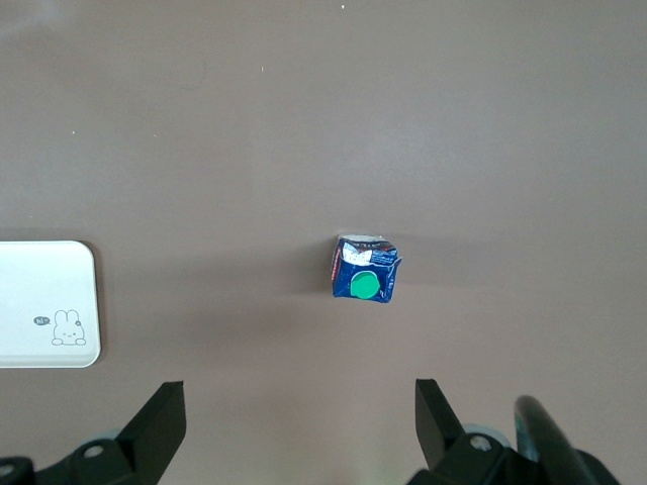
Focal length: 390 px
the milk located at column 364, row 271/the tray located at column 45, row 303 closer to camera: The milk
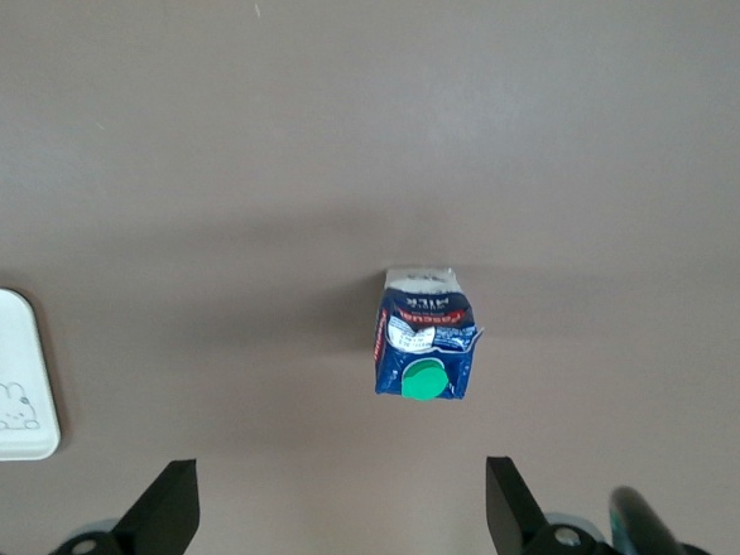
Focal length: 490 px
the tray located at column 4, row 375/the milk located at column 426, row 351 closer to camera: The milk
